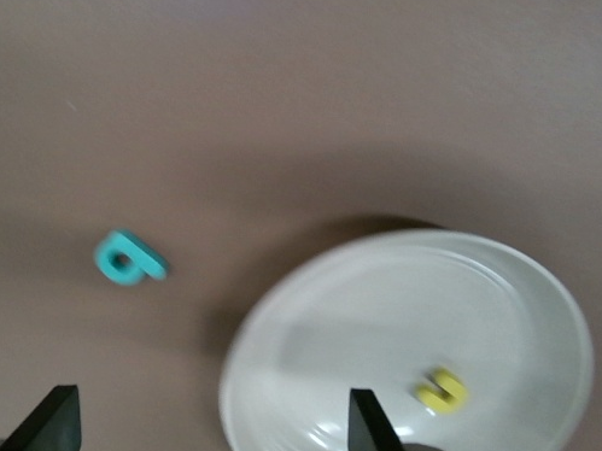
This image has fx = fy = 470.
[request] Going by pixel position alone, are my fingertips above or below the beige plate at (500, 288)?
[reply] below
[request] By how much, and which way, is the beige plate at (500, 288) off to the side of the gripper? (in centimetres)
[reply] right by 14.6 cm
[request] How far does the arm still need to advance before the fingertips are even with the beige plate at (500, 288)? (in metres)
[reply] approximately 0.085 m
